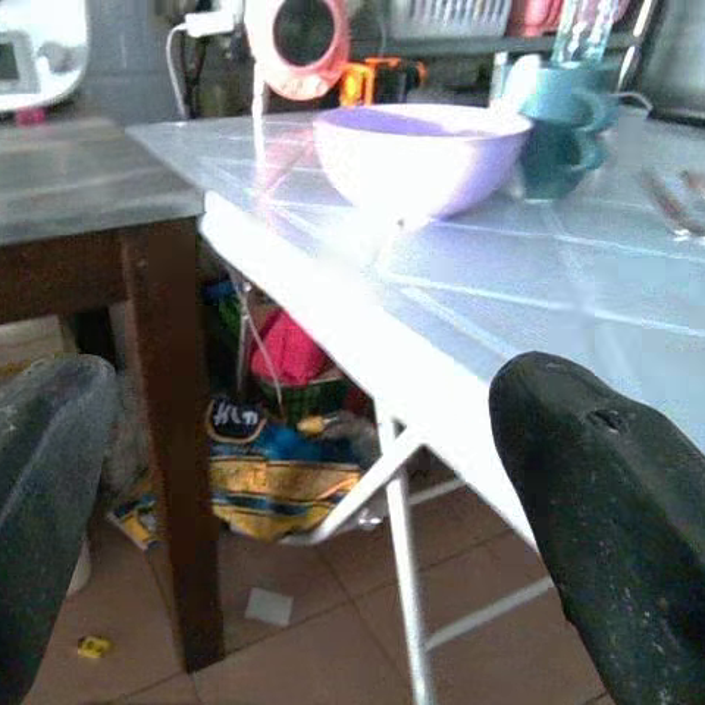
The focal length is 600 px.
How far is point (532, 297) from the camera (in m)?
0.316
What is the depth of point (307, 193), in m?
0.491
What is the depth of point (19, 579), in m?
0.065
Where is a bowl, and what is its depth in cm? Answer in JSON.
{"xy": [407, 162], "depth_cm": 37.4}
